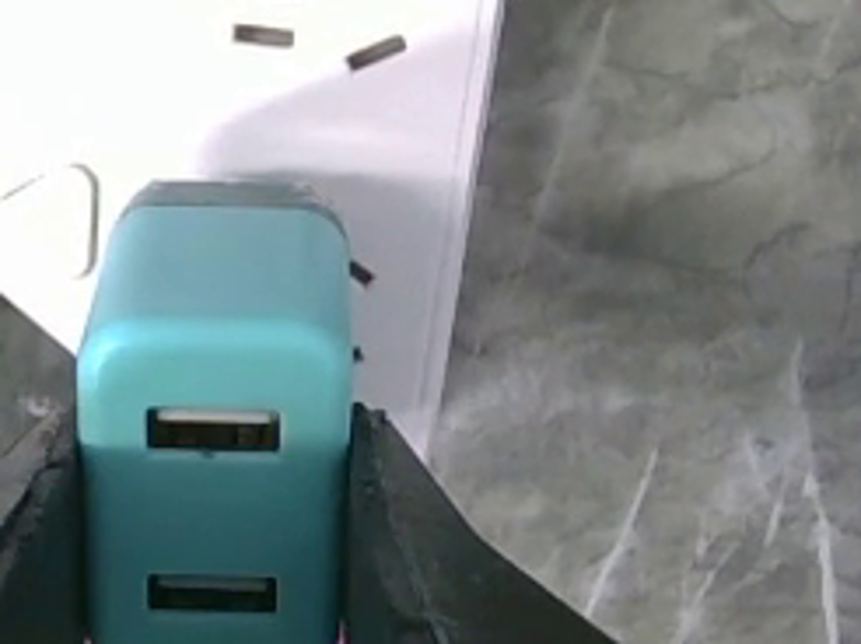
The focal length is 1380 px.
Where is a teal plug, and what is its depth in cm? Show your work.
Location: (218, 341)
Opposite edges: (78, 430), (348, 430)
Apparent size = 348 - 78 = 270 px
Physical size: about 2.5 cm
Depth = focal length * physical size / apparent size = 1380 * 2.5 / 270 = 12.8 cm
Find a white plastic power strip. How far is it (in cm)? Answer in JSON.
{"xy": [40, 43], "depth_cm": 17.9}
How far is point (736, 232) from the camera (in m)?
0.196
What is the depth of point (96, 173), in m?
0.184
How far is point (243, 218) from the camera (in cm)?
14.7
